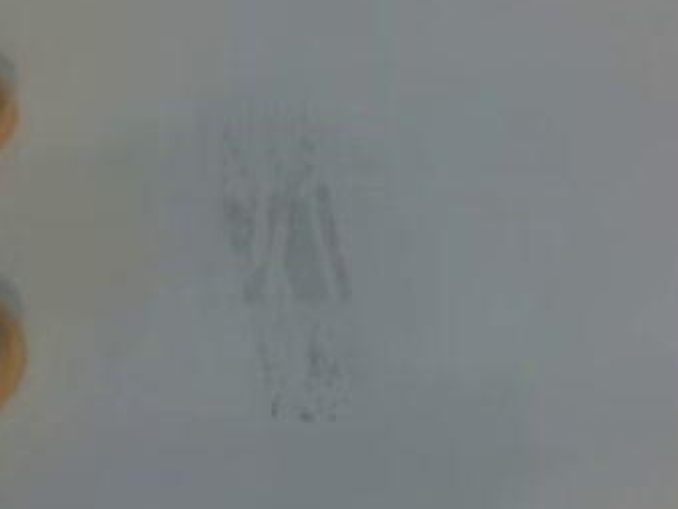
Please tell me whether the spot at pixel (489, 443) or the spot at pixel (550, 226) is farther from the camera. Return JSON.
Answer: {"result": "spot at pixel (550, 226)"}
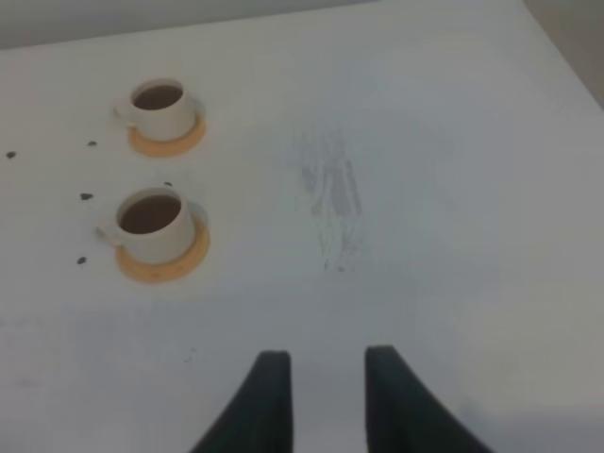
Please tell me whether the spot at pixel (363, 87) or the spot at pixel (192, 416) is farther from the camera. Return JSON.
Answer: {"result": "spot at pixel (363, 87)"}
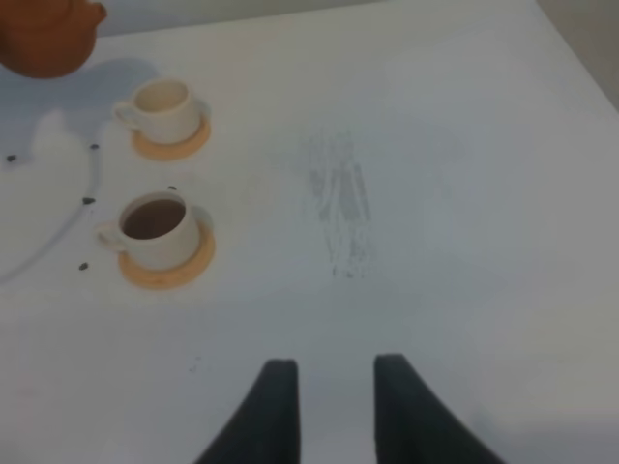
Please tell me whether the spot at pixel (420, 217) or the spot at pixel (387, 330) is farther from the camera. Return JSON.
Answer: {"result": "spot at pixel (420, 217)"}
